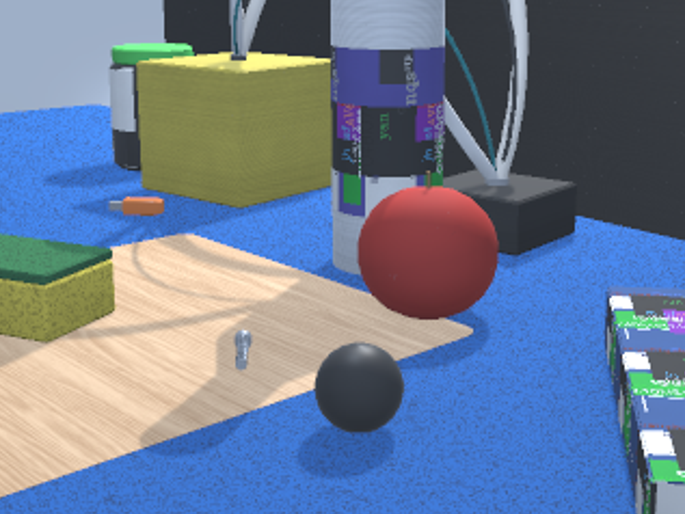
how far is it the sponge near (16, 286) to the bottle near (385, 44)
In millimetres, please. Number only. 264
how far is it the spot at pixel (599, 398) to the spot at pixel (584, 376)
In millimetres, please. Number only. 27
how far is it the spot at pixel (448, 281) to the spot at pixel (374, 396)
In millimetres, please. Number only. 143
